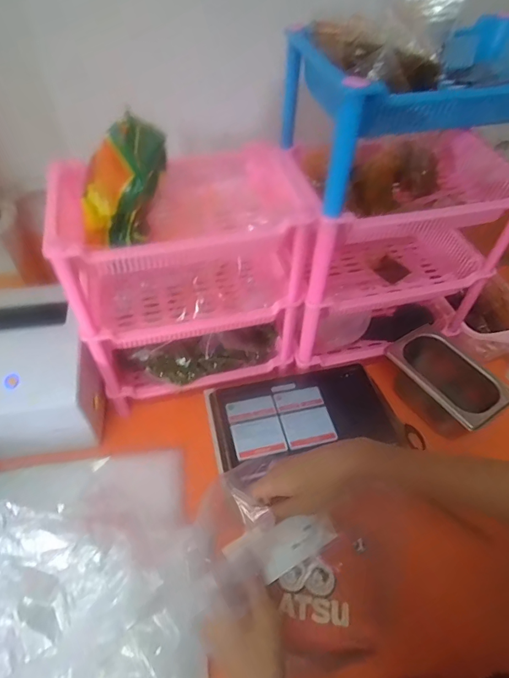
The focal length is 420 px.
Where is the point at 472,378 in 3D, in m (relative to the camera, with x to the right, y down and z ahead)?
(0.346, 0.062, 0.676)

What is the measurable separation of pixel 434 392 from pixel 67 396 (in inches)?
20.63

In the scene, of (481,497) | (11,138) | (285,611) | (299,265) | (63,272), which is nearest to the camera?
(481,497)

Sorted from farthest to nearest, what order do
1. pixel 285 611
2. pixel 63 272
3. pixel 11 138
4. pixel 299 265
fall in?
pixel 11 138 → pixel 299 265 → pixel 63 272 → pixel 285 611

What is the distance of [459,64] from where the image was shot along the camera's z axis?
56.6 cm

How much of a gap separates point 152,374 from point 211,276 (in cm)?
18.3

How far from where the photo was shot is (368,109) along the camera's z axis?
1.331 ft

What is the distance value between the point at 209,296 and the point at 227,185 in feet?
0.548

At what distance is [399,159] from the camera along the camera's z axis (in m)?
0.589

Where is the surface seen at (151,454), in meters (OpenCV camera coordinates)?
(-0.154, 0.171, 0.626)

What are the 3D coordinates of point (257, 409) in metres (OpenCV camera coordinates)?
(0.004, 0.110, 0.658)

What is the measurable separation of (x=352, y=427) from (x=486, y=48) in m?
0.546

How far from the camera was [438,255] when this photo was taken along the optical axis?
74.4 cm

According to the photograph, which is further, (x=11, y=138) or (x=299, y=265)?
(x=11, y=138)

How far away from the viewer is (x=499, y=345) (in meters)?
0.722

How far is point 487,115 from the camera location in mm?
500

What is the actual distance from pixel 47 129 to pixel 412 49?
21.28 inches

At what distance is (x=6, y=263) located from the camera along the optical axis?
685 millimetres

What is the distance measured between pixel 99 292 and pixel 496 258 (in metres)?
0.586

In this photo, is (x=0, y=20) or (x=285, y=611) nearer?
(x=285, y=611)

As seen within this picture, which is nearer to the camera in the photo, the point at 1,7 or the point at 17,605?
the point at 17,605

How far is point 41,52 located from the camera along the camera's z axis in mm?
625

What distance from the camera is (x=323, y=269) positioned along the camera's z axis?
55.5cm
